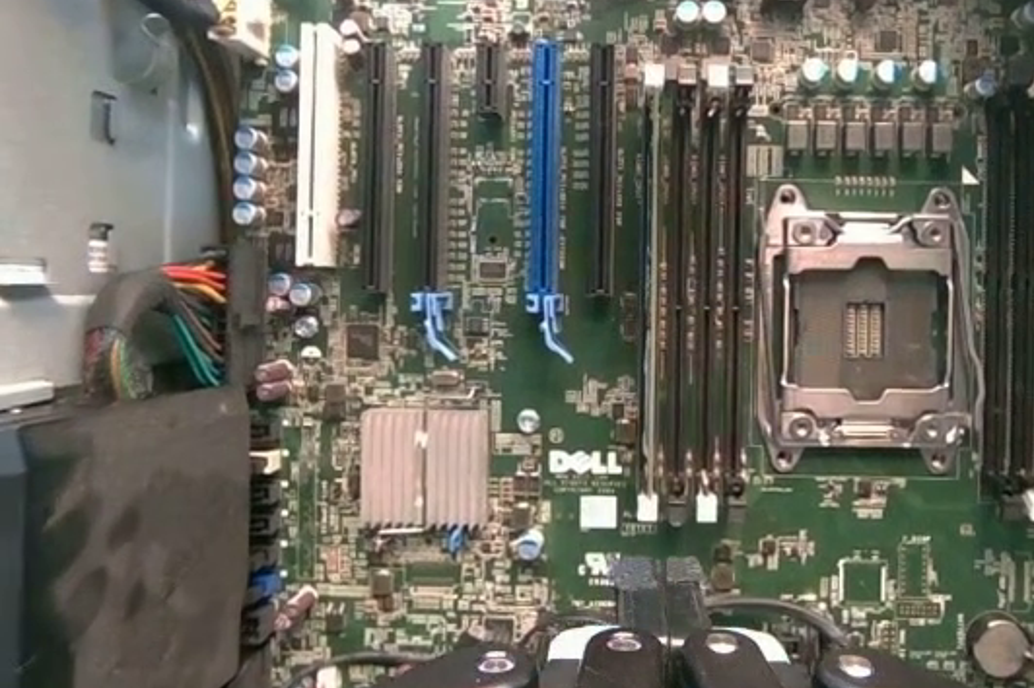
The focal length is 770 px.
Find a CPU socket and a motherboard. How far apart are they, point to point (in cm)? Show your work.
CPU socket: at (861, 325), depth ≈ 27.7 cm
Motherboard: at (689, 240), depth ≈ 27.8 cm
Offset in the image plane ≈ 7.0 cm
Depth offset = 27.8 - 27.7 = 0.1 cm
Total distance = sqrt(offset in the image plane^2 + depth offset^2) = sqrt(7.0^2 + 0.1^2) = 7.0 cm
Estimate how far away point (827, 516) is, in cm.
27.9
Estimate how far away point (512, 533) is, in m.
0.28
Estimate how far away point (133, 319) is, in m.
0.22
